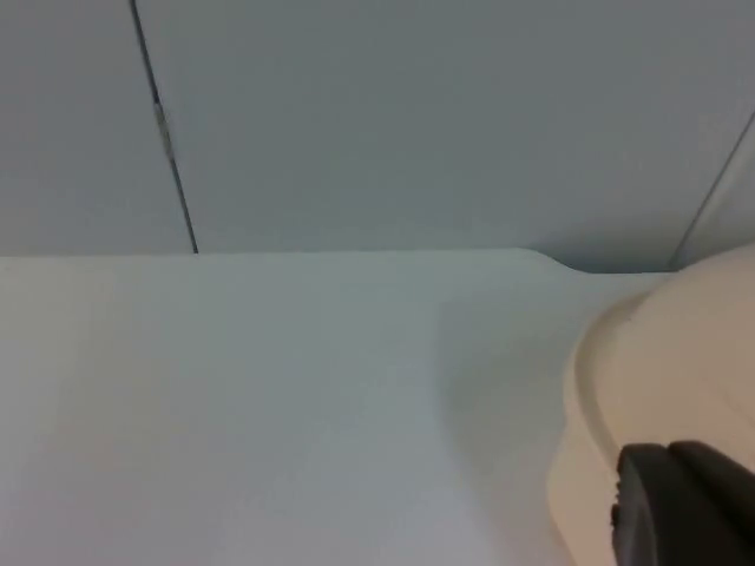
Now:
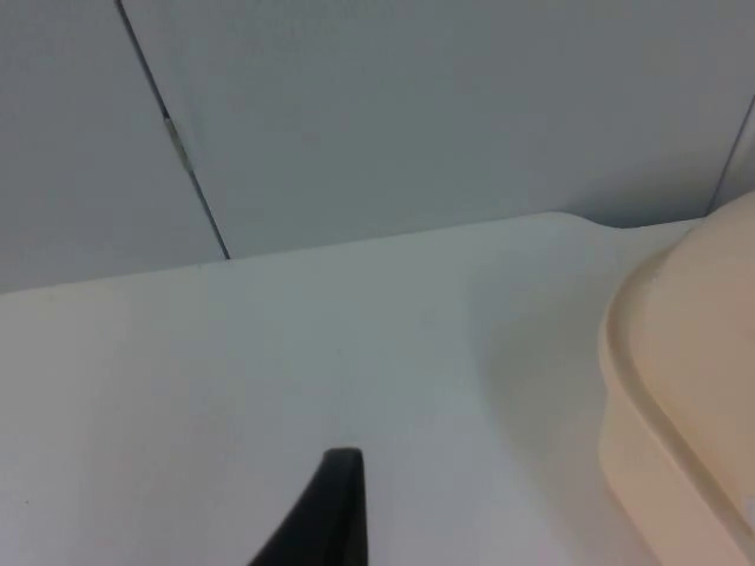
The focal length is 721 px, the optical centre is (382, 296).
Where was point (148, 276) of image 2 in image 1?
[110, 260]
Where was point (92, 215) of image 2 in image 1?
[63, 190]
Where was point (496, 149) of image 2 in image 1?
[479, 179]
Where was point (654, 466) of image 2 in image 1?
[605, 506]
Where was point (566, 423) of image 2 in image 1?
[518, 457]
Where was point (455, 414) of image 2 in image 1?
[410, 436]
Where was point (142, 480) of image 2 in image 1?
[80, 468]
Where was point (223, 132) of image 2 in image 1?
[212, 125]
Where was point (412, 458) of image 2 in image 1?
[362, 475]
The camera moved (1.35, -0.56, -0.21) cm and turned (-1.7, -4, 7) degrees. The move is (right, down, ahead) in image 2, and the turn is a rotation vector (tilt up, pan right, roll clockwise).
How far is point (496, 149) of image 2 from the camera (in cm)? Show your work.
Same point in image 1: (479, 179)
Lens distortion: small
Corrected for the turn = (479, 179) rotated by (1.7, 4, -7) degrees = (515, 141)
Shift in x = 515 - 496 = 19 px
Pixels from centre = 515 - 382 = 133 px
Depth = (focal length * move right - pixels from centre * move ahead) / shift = (721 * 1.35 - 133 * (-0.21)) / 19 = (973.35 - (-27.93)) / 19 = 1001.28 / 19 = 52.7 cm
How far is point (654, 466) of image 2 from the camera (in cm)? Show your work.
Same point in image 1: (605, 506)
Lens distortion: small
Corrected for the turn = (605, 506) rotated by (1.7, 4, -7) degrees = (683, 456)
Shift in x = 683 - 654 = 29 px
Pixels from centre = 683 - 382 = 301 px
Depth = (focal length * move right - pixels from centre * move ahead) / shift = (721 * 1.35 - 301 * (-0.21)) / 29 = (973.35 - (-63.21)) / 29 = 1036.56 / 29 = 35.7 cm
